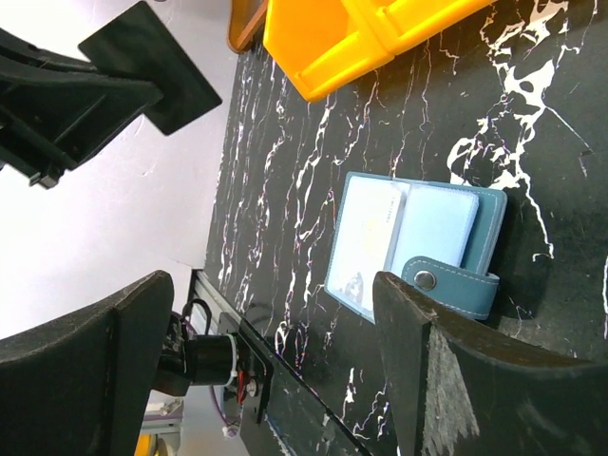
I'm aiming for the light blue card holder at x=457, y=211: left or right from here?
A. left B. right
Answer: B.
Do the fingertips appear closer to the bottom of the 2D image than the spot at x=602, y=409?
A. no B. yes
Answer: A.
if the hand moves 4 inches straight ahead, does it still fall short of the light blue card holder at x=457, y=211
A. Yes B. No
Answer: B.
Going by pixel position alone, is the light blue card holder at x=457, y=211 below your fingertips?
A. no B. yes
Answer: A.
